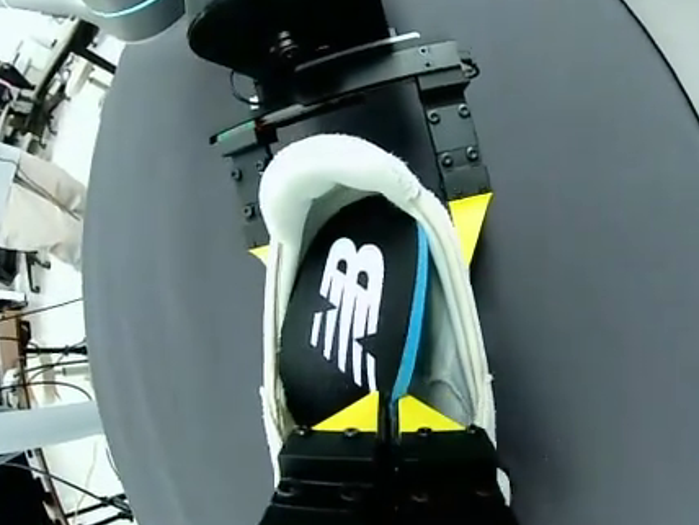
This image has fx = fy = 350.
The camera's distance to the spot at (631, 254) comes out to 15.6cm.
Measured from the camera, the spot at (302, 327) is 12.0cm away.
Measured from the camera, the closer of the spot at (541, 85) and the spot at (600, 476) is the spot at (600, 476).
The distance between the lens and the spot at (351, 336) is 11.3cm.
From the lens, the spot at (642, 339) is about 14.7cm away.
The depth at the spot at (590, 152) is 17.1cm.
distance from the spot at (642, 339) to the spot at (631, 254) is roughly 5.3cm
